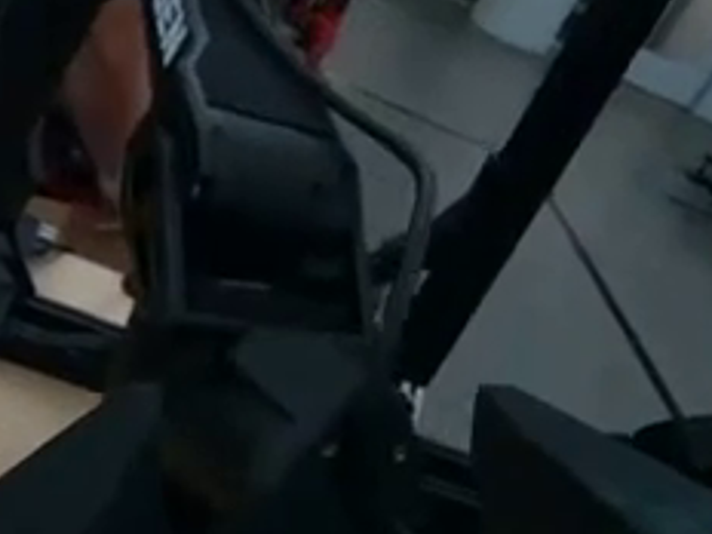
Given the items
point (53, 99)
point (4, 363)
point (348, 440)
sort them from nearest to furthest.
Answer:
1. point (348, 440)
2. point (53, 99)
3. point (4, 363)

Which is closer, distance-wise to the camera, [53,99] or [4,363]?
[53,99]

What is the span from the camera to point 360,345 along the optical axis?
1.081ft

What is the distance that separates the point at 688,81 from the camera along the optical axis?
20.125 ft

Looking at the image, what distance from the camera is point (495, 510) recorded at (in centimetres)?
10.1

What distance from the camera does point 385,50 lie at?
5331mm

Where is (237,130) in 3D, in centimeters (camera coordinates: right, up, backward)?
(-3.9, 4.4, -32.2)

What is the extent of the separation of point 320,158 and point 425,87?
4.888m

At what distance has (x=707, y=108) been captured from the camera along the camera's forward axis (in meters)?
6.167

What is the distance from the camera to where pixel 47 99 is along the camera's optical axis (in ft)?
1.965

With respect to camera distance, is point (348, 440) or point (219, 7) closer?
point (348, 440)

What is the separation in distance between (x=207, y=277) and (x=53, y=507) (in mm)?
248

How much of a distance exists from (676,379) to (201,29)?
373.2 centimetres

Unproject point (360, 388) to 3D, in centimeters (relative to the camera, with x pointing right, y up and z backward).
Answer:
(0.0, -3.4, -27.9)

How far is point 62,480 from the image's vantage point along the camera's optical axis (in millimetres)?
78

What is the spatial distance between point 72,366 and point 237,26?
1.521 feet

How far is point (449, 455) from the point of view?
2.910 feet

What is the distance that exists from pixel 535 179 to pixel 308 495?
0.482 meters

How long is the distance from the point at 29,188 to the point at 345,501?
1.547 ft

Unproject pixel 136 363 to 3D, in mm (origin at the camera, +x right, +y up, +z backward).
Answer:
(-74, -32, -326)

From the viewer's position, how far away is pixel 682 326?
4.351m

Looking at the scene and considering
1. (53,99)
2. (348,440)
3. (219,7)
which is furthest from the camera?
(53,99)
